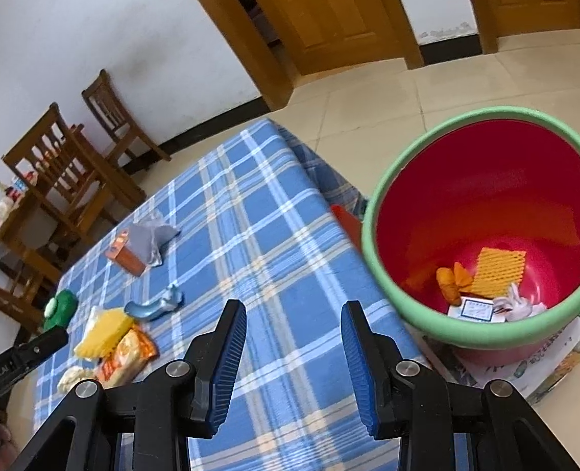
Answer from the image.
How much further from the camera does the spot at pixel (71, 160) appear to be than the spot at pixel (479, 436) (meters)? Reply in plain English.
About 1.21 m.

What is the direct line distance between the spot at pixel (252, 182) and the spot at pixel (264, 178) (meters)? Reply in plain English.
Close to 0.02 m.

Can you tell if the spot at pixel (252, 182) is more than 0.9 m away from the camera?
no

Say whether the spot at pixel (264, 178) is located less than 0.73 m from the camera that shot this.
yes

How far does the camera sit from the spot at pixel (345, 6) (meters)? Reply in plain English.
The camera is 1.48 m from the spot at pixel (345, 6).

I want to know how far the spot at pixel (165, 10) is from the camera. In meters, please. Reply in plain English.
1.41 m or so.

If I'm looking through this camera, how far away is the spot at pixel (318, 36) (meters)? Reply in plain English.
Around 1.73 m.

